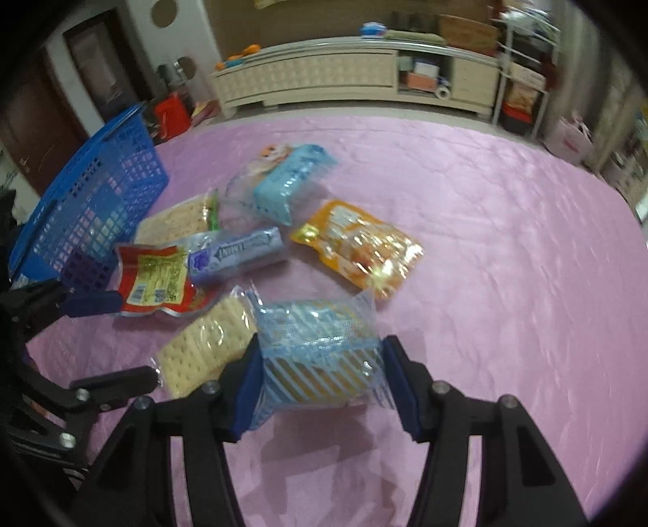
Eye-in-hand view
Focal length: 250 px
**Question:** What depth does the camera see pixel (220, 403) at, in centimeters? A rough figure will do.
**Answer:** 7 cm.

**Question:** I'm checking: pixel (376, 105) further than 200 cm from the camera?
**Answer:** No.

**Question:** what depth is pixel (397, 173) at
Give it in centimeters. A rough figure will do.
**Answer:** 22 cm.

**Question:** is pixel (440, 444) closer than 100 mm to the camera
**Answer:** Yes.

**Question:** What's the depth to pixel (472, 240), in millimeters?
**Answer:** 173 mm.

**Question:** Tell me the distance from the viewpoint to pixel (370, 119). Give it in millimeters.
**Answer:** 283 mm.

